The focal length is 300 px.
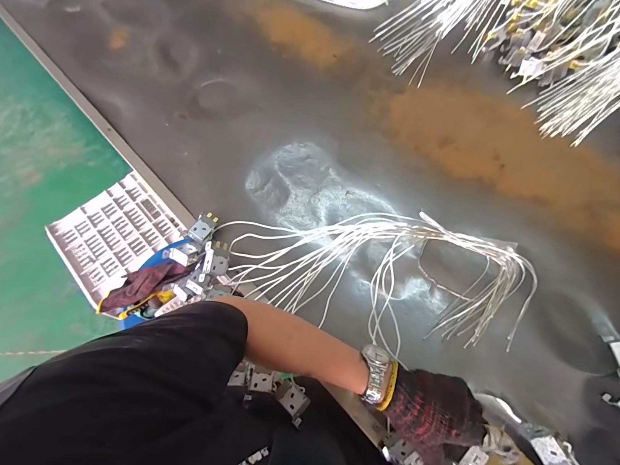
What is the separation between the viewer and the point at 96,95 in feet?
2.581

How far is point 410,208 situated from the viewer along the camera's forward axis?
1.917ft

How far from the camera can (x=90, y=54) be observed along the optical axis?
0.867m

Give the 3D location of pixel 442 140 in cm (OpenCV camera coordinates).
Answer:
(28.5, -19.8, 65.7)

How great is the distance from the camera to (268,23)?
0.877 m

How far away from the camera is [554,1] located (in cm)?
74.9

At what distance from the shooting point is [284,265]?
512 mm

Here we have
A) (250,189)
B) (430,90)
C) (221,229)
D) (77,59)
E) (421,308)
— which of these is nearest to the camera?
(421,308)

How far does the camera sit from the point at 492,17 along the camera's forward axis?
0.698 m

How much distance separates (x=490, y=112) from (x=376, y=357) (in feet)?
2.009

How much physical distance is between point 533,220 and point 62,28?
1324 millimetres

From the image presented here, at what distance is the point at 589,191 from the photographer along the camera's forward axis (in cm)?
60.2

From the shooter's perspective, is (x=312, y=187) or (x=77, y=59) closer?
(x=312, y=187)

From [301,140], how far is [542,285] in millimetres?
533

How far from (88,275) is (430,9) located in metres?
1.101

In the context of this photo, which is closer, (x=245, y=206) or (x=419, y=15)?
(x=245, y=206)

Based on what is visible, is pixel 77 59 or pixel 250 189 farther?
pixel 77 59

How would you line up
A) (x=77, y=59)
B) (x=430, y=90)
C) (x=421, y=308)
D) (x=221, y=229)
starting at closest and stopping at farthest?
(x=421, y=308), (x=221, y=229), (x=430, y=90), (x=77, y=59)

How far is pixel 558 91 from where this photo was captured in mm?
647

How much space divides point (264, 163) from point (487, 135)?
488 millimetres

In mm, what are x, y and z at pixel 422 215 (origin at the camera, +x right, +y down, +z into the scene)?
(185, -28, 497)

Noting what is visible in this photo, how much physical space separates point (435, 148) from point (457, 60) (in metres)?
0.319

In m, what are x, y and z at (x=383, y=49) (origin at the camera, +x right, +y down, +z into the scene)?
(0.184, -0.455, 0.758)
